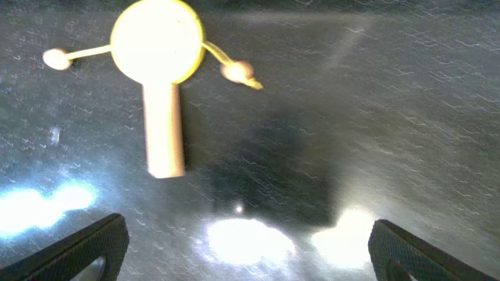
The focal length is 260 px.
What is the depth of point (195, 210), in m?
0.164
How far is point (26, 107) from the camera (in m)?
0.172
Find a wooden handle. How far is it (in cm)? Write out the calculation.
Pixel: (160, 94)
Edges: (160, 84), (166, 177)
Span in pixels = sqrt((166 - 160)**2 + (177 - 84)**2) = 93 px
True span ~ 5.7 cm
Distance = focal length * true span / span in pixels = 260 * 5.7 / 93 = 15.9 cm
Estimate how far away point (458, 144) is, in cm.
14.7
